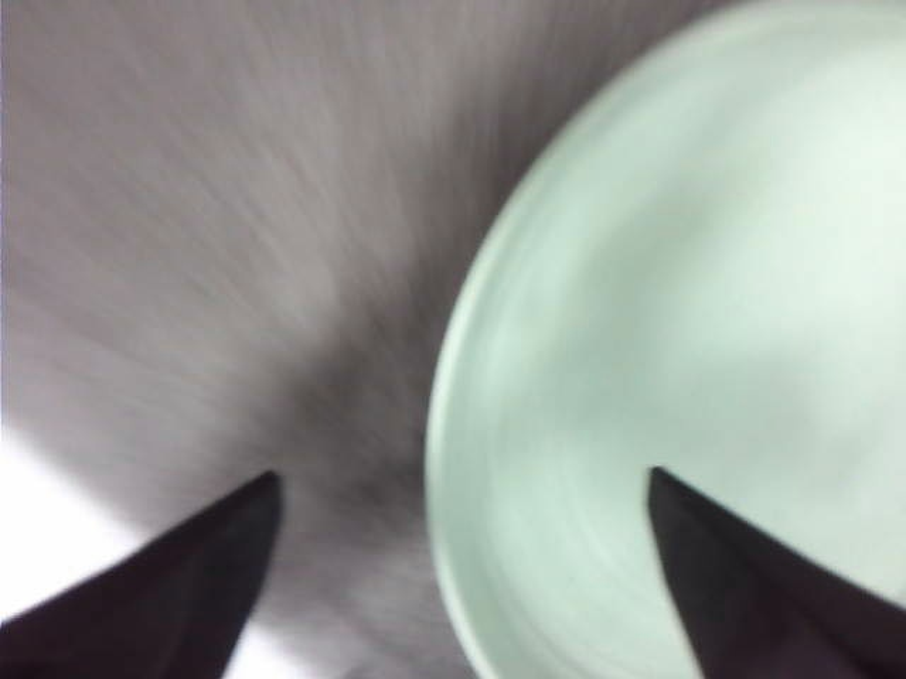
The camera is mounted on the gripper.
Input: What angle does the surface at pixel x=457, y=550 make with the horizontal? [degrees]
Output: 61
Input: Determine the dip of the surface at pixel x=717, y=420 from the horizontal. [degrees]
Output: 2
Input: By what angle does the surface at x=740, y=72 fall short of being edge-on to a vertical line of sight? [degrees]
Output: 52
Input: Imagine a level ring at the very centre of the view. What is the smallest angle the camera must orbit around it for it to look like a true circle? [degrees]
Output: 14
